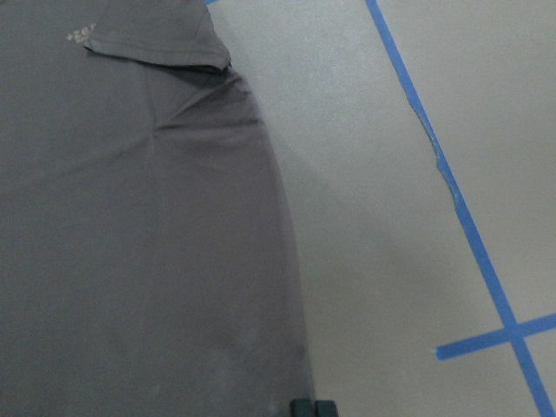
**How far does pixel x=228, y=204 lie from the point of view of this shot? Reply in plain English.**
346 millimetres, roughly.

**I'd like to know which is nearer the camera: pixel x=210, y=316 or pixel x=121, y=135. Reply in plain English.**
Pixel x=210, y=316 is closer.

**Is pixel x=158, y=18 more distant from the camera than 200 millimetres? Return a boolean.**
True

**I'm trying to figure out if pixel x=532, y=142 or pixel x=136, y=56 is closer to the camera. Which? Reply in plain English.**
Looks like pixel x=532, y=142.

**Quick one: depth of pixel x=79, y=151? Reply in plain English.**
373 millimetres.

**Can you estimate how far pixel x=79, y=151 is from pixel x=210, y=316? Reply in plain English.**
That's roughly 200 millimetres.

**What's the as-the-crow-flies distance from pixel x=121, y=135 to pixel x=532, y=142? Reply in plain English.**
About 356 millimetres.

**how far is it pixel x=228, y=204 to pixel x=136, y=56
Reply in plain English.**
My estimate is 177 millimetres.

